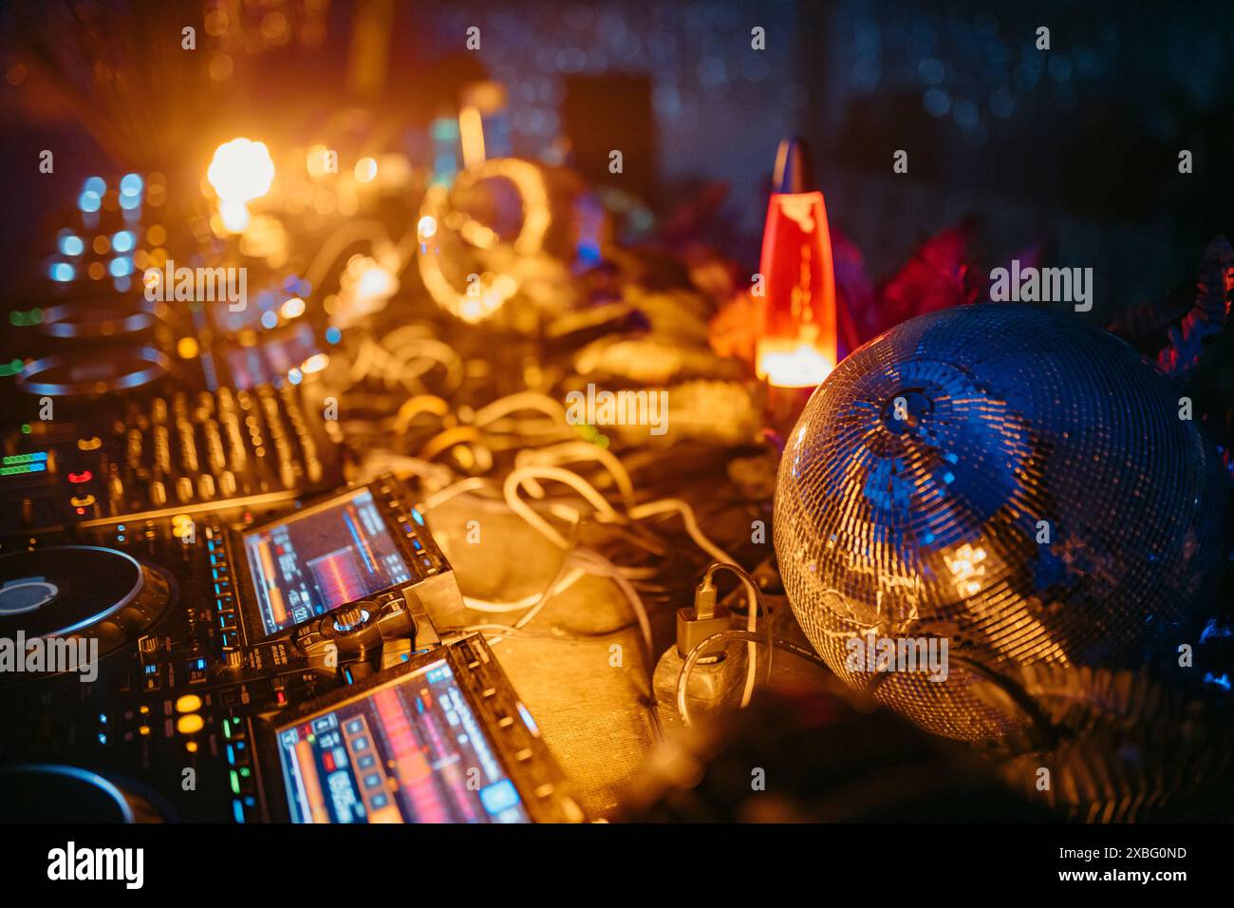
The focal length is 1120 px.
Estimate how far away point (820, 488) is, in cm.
86.4
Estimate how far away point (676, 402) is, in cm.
144.3
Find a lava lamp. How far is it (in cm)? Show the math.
Pixel: (796, 279)
Edge pixels: (796, 139), (796, 386)
Apparent size = 386 - 139 = 247 px
Real size ≈ 27.0 cm
Depth = focal length × real size / apparent size = 1120 × 27.0 / 247 = 122.4 cm
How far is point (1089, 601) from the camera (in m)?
0.80
